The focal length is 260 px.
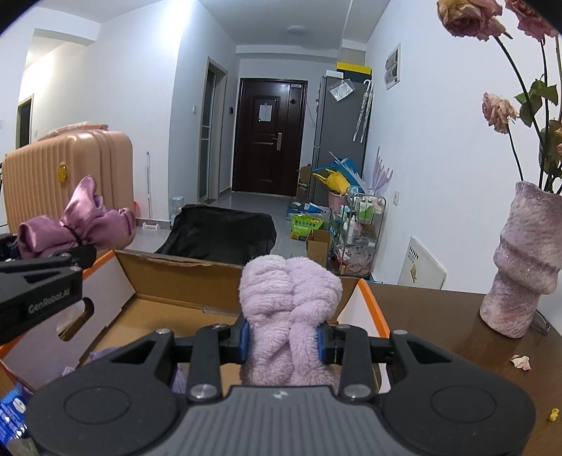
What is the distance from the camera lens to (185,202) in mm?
3008

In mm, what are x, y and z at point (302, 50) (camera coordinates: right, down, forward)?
(335, -3340, 3328)

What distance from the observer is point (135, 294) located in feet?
1.079

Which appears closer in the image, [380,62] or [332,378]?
[332,378]

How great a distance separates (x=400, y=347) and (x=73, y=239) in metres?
0.214

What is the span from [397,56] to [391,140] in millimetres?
711

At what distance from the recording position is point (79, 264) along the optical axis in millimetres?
151

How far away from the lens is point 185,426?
0.140 feet

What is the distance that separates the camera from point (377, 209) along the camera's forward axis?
1.763 metres

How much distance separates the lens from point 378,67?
202.0cm

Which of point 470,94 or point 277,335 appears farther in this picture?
point 470,94

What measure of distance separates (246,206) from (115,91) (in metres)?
2.606

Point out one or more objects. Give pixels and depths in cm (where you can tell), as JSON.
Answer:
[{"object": "open cardboard box", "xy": [168, 266], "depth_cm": 31.0}, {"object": "textured mauve vase", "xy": [520, 266]}, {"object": "brown table", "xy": [438, 315], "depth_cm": 35.9}]

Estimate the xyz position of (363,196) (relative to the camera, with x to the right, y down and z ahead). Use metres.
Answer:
(0.586, -0.406, 1.783)

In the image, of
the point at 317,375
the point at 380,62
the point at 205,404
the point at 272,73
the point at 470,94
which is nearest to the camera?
the point at 205,404

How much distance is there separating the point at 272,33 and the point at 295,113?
1.530m

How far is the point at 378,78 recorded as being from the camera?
2.064 metres

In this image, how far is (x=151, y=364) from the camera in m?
0.064
